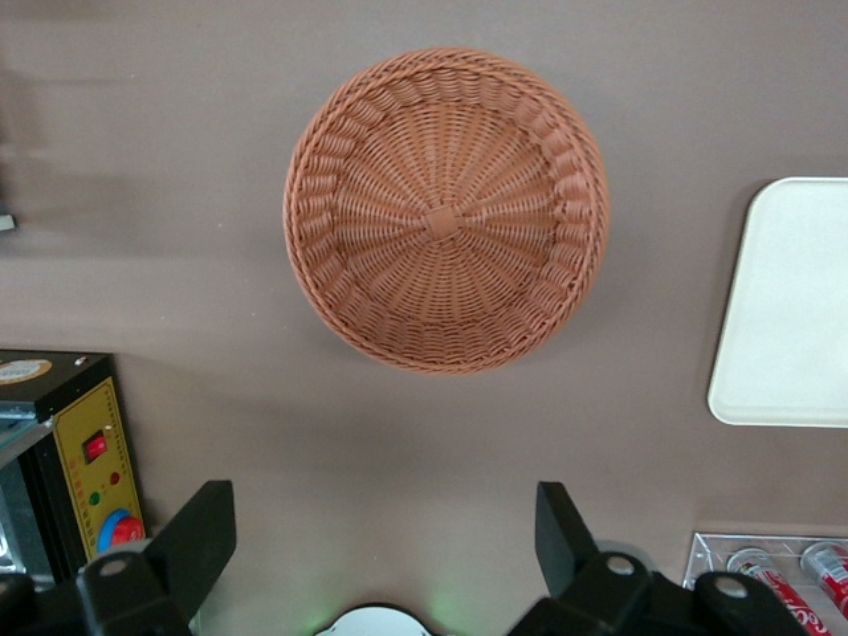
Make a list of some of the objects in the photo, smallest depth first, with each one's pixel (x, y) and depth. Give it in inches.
round wicker basket: [445, 210], 19.7 in
black and yellow machine: [69, 493], 20.5 in
white plastic tray: [782, 361], 21.7 in
white plastic tray: [710, 553], 25.0 in

